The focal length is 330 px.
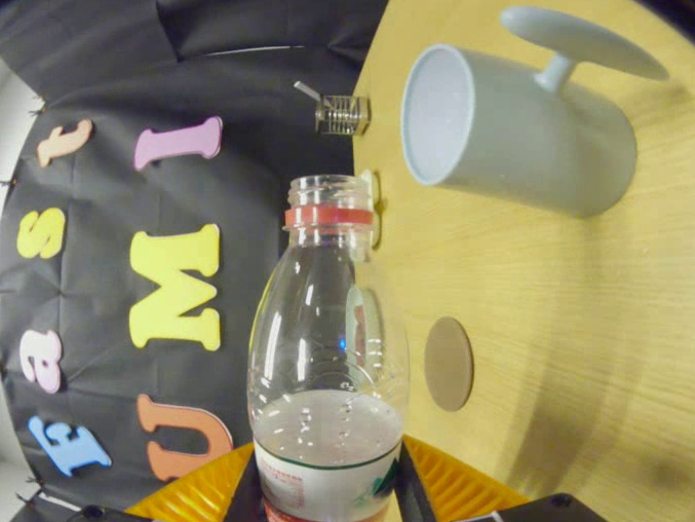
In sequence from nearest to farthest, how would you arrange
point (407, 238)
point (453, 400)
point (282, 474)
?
point (282, 474), point (453, 400), point (407, 238)

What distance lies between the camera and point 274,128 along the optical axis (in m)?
0.85

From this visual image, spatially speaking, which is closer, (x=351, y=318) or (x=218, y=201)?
(x=351, y=318)

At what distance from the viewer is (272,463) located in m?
0.09

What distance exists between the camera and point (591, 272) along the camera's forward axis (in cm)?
15.5

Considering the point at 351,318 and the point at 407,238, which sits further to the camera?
the point at 407,238

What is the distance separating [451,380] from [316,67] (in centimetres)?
101.4

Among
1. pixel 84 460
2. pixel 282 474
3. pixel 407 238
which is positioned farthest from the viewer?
pixel 84 460

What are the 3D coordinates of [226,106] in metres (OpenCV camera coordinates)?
(-0.334, -0.530, 0.815)

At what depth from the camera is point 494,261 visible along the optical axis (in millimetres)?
260

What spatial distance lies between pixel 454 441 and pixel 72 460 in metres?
1.13

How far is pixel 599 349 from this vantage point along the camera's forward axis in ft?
0.46

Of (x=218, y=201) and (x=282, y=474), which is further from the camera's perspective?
(x=218, y=201)

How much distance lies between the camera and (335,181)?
0.369ft

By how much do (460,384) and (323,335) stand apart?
0.821 ft

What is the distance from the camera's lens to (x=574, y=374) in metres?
0.16

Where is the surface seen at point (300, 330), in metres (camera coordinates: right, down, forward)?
(-0.015, 0.024, 0.100)

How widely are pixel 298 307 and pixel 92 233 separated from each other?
962 mm

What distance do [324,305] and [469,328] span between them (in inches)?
9.10

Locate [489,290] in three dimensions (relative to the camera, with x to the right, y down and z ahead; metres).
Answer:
(0.122, 0.026, 0.265)

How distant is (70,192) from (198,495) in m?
1.09

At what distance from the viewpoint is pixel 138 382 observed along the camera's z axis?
0.68 m

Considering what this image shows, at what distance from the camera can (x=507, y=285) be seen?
0.24 meters
